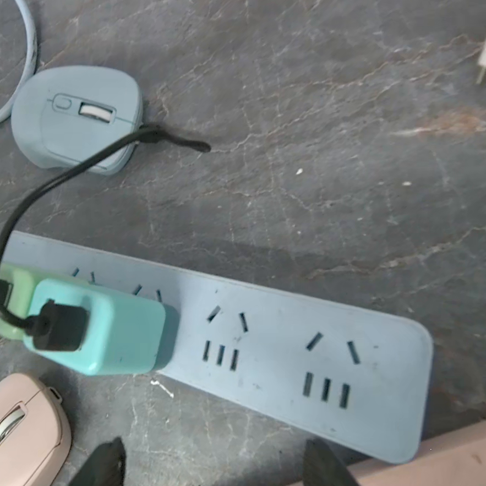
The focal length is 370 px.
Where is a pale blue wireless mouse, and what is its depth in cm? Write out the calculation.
Pixel: (77, 107)
Endpoints: (16, 142), (130, 76)
Apparent span = sqrt((130 - 16)**2 + (142 - 76)**2) = 132 px
Physical span ~ 8.3 cm
Depth = focal length * physical span / apparent span = 370 * 8.3 / 132 = 23.3 cm
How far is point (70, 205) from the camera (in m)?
0.25
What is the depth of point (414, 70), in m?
0.16
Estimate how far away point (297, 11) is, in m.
0.20
